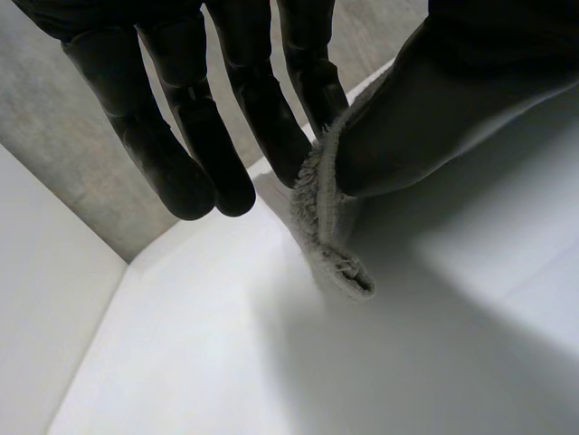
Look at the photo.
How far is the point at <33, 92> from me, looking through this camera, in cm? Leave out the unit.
54.4
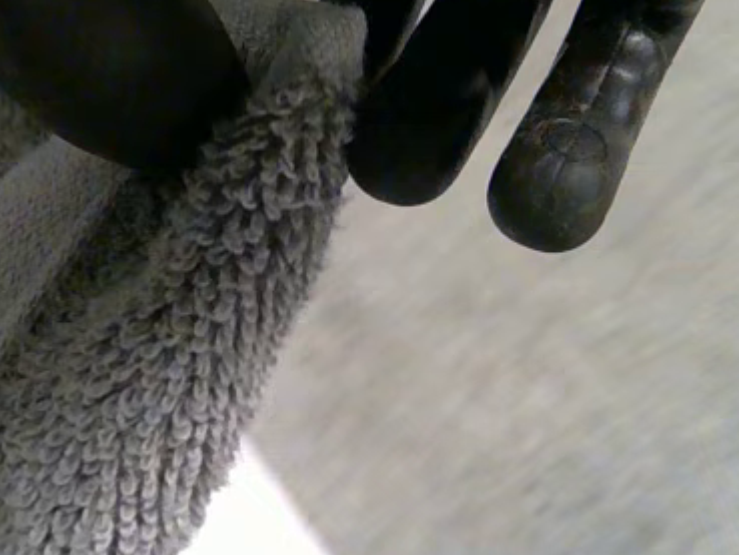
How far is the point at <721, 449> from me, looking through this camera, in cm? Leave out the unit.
68.8
